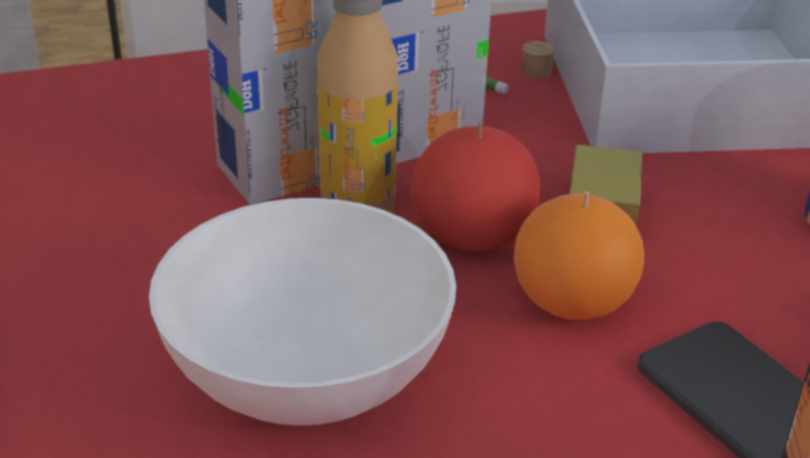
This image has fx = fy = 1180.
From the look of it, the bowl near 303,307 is 692 millimetres from the camera.
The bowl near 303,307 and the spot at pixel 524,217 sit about 148 millimetres from each other.
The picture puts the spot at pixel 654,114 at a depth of 841 millimetres.
